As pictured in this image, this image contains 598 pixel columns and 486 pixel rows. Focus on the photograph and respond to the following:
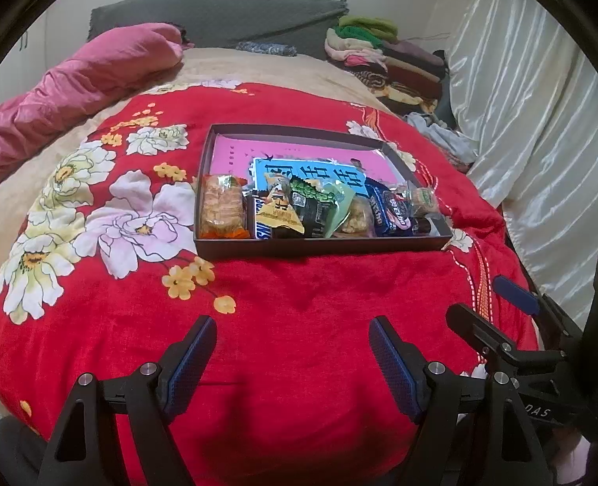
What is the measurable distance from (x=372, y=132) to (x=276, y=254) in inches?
17.95

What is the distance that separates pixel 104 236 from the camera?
0.181 metres

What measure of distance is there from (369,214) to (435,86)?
190.6cm

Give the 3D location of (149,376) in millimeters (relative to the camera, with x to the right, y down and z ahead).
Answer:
(-52, 46, 63)

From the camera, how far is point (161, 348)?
0.476 feet

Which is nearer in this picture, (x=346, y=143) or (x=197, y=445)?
(x=197, y=445)

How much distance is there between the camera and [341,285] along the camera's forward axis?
22.1cm

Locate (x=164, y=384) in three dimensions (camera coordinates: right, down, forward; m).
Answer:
(-0.045, 0.047, 0.062)

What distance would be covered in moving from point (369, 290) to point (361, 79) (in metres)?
1.631

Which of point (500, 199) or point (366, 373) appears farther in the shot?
point (500, 199)

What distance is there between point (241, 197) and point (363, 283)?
148mm

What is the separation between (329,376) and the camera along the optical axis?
0.557 feet

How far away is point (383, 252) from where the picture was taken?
0.250m

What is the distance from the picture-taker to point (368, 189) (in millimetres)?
267

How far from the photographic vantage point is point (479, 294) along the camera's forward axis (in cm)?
25.1

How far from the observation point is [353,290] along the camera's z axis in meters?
0.223

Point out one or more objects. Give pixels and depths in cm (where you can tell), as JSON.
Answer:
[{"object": "orange cracker pack", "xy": [222, 207], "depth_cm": 21.7}, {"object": "shallow dark box", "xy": [324, 247], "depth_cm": 22.2}, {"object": "yellow triangular pack", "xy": [280, 215], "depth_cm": 19.5}, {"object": "blue packet", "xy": [312, 173]}]

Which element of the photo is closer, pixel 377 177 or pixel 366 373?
pixel 366 373
